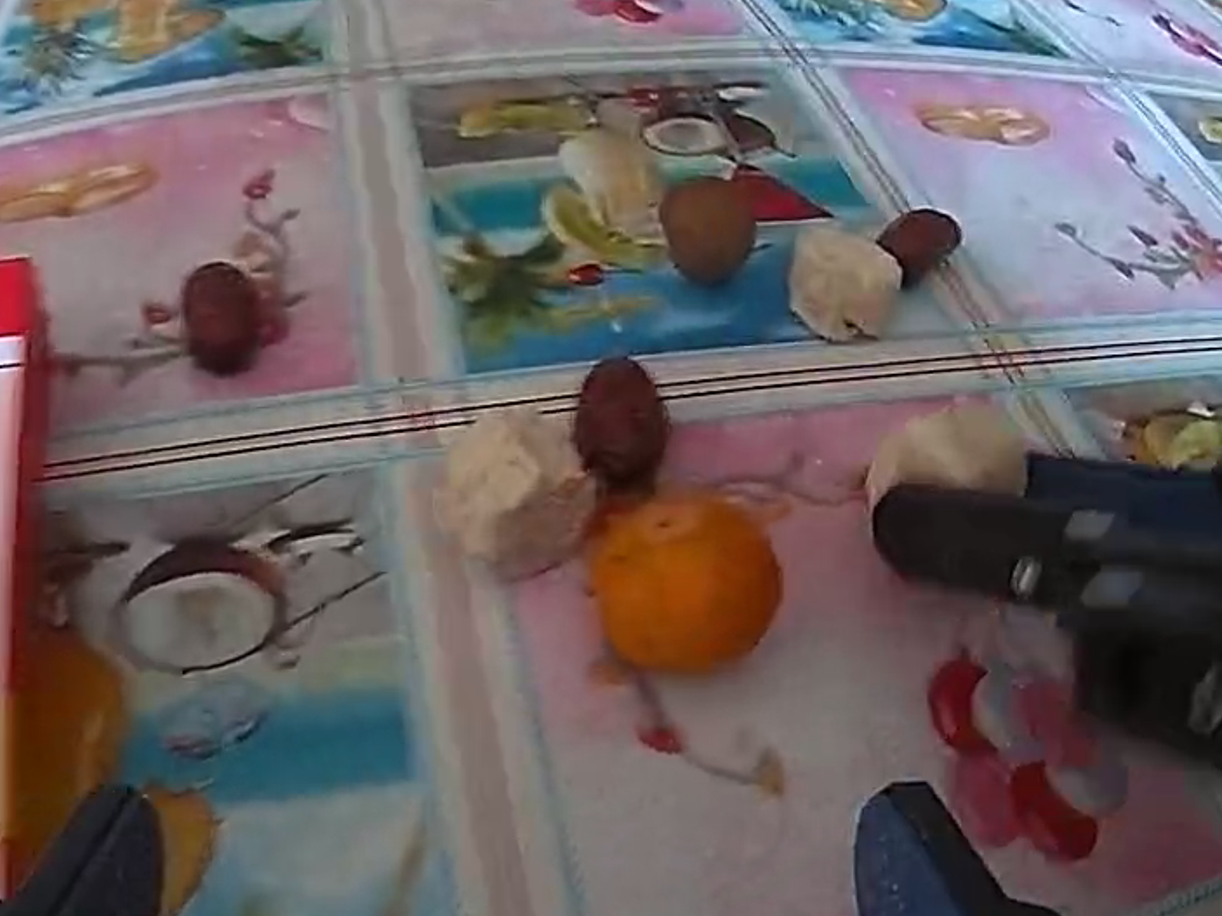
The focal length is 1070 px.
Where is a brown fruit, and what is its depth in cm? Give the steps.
Pixel: (704, 211)
Edge pixels: (695, 177), (726, 282)
Size in the image = √((726 - 695)² + (282 - 177)²) = 109 px
Real size ≈ 2.5 cm
Distance = focal length · real size / size in the image = 1070 · 2.5 / 109 = 24.5 cm
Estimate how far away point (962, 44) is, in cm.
34.0
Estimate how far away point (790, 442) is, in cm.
21.6
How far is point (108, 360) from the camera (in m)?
0.228
